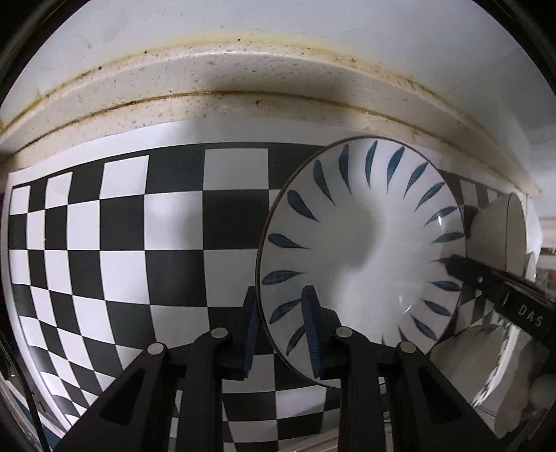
1. Say the depth of the stained counter ledge at (241, 103). Report lengths in meters.
Approx. 0.132 metres
2. Okay, the black-and-white checkered mat at (121, 226) versus the surface at (337, 337): which one's closer to the camera?
The surface at (337, 337)
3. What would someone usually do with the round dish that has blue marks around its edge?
Serve or eat food
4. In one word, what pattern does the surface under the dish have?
Checkered
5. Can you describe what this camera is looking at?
A round white dish with blue leaf-shaped marks around its rim sits on a black-and-white checked surface. A pale ledge with brownish stains runs behind it. Black gripper parts reach in from the bottom, and there are some whitish, rounded objects at the right.
